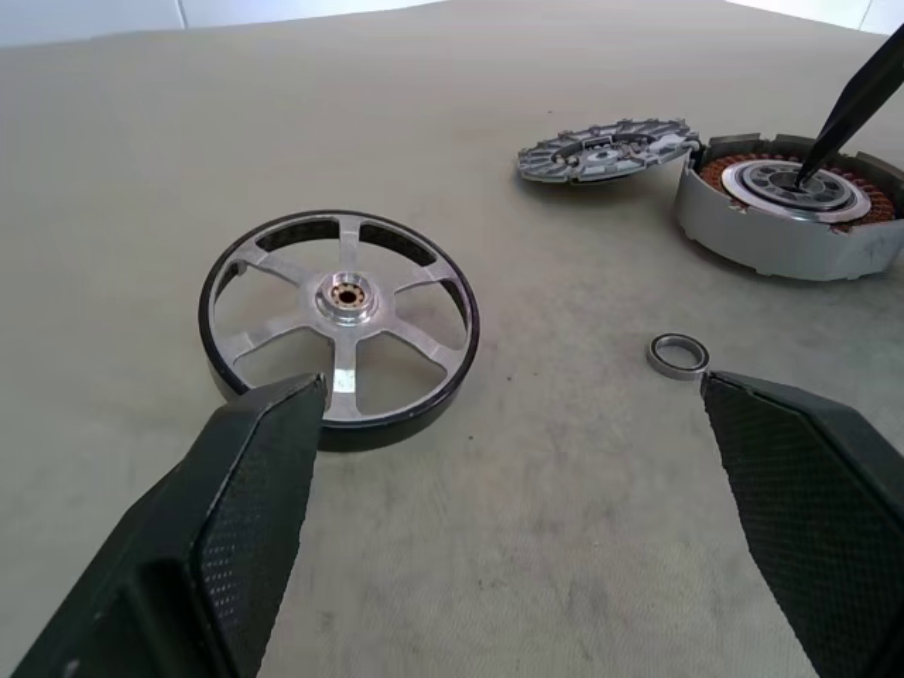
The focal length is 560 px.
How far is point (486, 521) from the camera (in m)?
0.137
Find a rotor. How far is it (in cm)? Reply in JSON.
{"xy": [343, 314], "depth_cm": 15.0}
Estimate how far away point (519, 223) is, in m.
0.245
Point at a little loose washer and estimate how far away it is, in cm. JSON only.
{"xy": [680, 355], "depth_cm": 18.6}
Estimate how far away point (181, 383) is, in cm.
16.4
